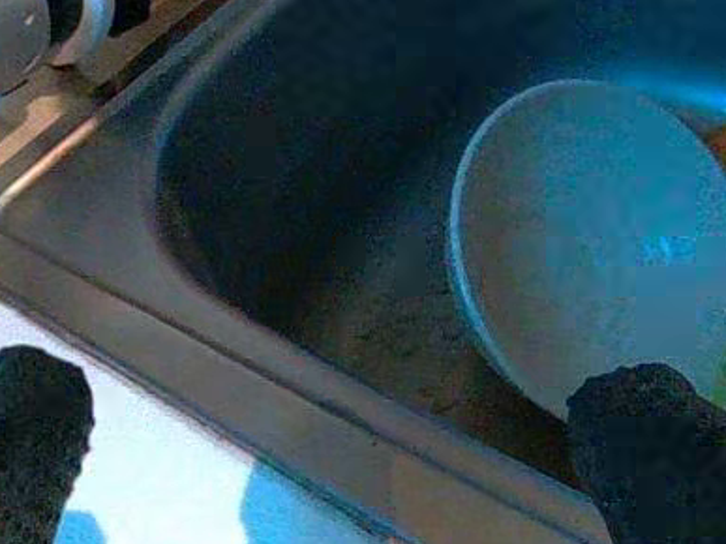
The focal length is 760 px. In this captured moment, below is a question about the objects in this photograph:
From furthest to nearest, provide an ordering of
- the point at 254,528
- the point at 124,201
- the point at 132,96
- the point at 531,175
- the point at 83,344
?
the point at 531,175, the point at 132,96, the point at 124,201, the point at 83,344, the point at 254,528

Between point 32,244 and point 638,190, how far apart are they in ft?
0.865

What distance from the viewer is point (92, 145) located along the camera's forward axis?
271mm

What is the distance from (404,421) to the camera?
0.541 feet

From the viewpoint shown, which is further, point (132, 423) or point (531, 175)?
point (531, 175)

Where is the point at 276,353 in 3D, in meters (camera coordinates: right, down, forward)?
(-0.022, 0.020, 0.183)

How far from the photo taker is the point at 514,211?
1.131ft

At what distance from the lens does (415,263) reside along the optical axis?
1.370 feet

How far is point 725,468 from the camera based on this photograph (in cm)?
7.6

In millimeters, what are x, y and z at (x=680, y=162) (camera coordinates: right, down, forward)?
(142, -49, 360)

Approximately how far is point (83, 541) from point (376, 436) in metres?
0.072

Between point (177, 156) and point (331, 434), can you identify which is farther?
point (177, 156)

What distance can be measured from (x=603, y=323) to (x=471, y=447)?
0.198 m

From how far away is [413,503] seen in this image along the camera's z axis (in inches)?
5.94

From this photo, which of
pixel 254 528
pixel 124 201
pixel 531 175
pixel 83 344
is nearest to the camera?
pixel 254 528

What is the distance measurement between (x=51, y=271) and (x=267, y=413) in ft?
0.322

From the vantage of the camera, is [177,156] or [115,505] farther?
[177,156]

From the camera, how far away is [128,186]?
0.251 m

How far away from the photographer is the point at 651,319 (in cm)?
34.5

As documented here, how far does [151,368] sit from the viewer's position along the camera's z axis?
0.189 metres

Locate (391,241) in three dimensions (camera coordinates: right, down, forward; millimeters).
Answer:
(14, -17, 426)

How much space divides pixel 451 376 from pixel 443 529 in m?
0.230

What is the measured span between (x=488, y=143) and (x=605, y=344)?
3.98 inches
